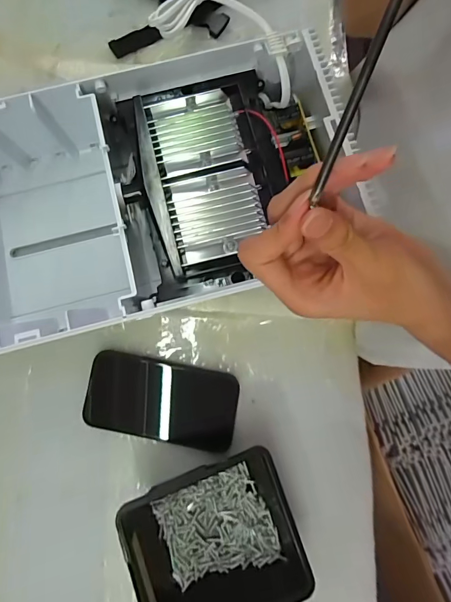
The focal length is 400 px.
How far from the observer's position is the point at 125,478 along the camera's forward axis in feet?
1.449

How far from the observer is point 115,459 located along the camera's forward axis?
432 mm

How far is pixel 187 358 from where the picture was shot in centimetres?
43.3

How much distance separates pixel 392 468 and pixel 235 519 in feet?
2.358

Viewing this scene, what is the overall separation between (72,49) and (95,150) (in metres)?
0.139

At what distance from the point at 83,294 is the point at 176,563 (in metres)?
0.271

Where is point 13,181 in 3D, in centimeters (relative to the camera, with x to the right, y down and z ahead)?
(-23.5, -13.3, 39.8)

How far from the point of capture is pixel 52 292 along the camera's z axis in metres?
0.408

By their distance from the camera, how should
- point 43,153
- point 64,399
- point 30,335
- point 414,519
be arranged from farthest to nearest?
point 414,519, point 64,399, point 43,153, point 30,335

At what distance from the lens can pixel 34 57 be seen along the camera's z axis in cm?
39.5

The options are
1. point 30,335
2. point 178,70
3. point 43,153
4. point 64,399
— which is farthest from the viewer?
point 64,399

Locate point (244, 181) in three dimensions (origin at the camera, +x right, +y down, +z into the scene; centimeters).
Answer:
(1.5, -10.5, 32.4)

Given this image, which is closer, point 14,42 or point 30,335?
point 30,335

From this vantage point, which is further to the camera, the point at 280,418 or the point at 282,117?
the point at 280,418

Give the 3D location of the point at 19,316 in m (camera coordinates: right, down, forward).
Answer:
(-0.214, 0.010, 0.403)

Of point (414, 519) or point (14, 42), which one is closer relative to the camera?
point (14, 42)

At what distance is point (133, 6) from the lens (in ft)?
1.339

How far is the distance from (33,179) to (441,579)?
3.820 ft

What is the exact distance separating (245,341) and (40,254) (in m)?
0.236

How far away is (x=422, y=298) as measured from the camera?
0.780 ft

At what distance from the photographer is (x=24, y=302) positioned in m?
0.404

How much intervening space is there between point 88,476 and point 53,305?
0.562 ft

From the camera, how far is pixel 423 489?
41.07 inches
